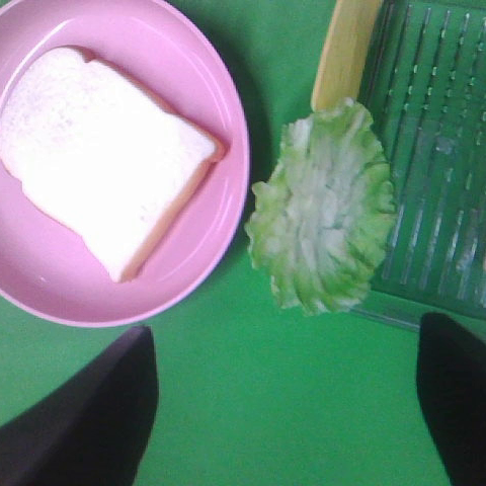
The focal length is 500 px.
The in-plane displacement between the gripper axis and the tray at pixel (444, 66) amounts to 103 mm right and 52 mm up.
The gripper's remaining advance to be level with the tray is 209 mm.
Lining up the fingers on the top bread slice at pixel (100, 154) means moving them 106 mm left and 0 mm up.
